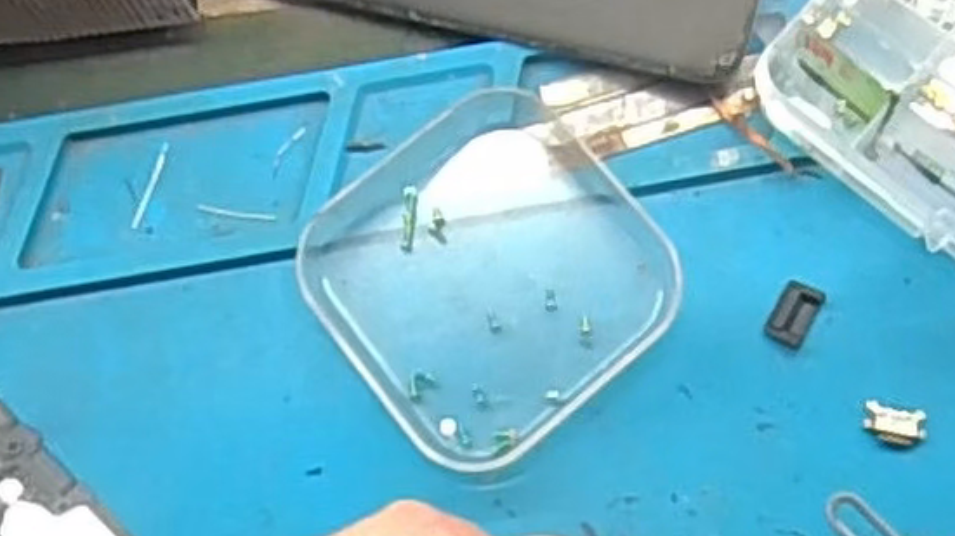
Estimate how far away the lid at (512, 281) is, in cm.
24.6
